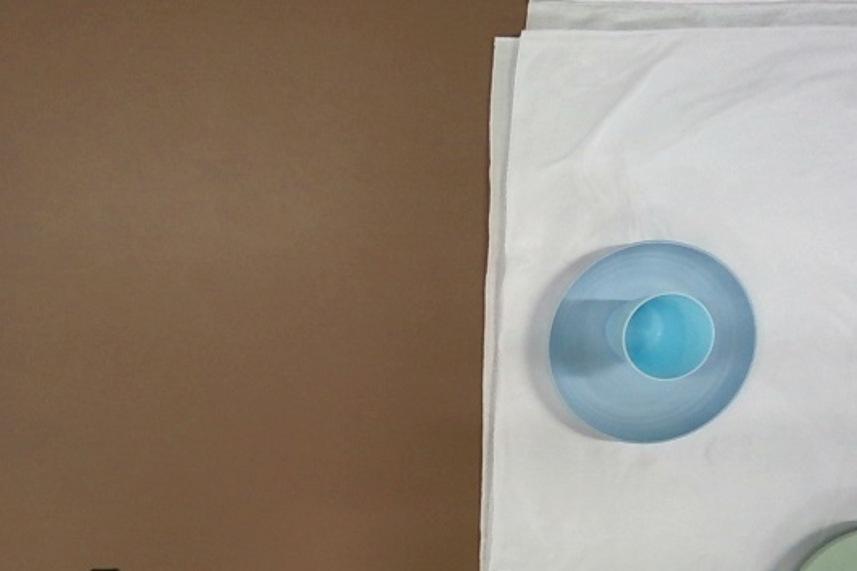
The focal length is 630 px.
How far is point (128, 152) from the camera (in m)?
0.631
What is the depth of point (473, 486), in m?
0.662
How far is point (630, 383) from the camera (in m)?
0.624
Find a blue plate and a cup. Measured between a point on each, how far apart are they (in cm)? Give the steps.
Blue plate: pixel (628, 405), depth ≈ 62.6 cm
Cup: pixel (660, 333), depth ≈ 59.3 cm
Gap across the image ≈ 7.3 cm
Depth gap = 62.6 − 59.3 = 3.3 cm
Total distance = √(gap across the image² + depth gap²) = √(7.3² + 3.3²) = 8.0 cm
